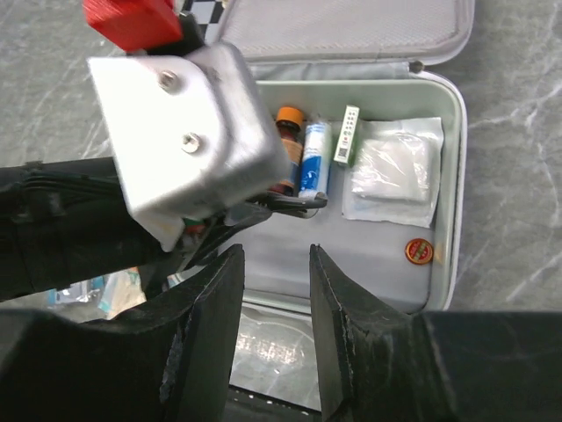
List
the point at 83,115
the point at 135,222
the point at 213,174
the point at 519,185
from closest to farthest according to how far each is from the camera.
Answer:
the point at 213,174
the point at 135,222
the point at 519,185
the point at 83,115

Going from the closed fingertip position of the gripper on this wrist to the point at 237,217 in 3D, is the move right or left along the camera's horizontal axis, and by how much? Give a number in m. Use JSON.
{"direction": "left", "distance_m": 0.027}

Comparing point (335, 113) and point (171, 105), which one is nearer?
point (171, 105)

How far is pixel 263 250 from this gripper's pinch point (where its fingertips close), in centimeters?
23.8

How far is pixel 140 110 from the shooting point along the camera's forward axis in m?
0.094

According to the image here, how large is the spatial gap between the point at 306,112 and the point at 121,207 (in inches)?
10.86

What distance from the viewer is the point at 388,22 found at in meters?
0.319

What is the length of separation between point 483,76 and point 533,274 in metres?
0.212

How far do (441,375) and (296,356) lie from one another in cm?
35.6

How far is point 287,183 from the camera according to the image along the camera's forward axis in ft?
1.182

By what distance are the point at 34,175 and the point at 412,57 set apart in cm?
29.3

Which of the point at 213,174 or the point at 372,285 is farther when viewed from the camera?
the point at 372,285

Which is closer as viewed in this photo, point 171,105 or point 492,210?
point 171,105

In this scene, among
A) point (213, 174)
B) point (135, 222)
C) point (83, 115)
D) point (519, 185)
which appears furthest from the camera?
point (83, 115)

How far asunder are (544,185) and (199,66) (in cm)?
36.1

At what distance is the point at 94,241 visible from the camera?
0.148 meters

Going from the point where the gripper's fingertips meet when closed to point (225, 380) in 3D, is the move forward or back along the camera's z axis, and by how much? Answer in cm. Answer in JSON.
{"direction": "back", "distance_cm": 3.7}

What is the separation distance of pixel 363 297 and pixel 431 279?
0.273 m

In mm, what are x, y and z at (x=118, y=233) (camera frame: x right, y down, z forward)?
(-75, 11, 152)

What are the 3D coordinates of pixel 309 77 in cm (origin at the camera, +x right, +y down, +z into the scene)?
(2.1, -12.9, 33.8)

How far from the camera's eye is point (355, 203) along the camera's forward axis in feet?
1.189

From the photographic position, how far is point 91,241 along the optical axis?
147mm

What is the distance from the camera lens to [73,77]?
0.549 meters

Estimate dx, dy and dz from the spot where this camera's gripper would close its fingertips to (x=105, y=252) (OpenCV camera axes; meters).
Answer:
(-0.076, 0.001, 0.004)

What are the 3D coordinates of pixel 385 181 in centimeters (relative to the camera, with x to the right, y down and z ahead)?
(9.8, -2.8, 34.5)

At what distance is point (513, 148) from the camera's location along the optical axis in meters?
0.346

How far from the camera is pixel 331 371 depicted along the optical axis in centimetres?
7.3
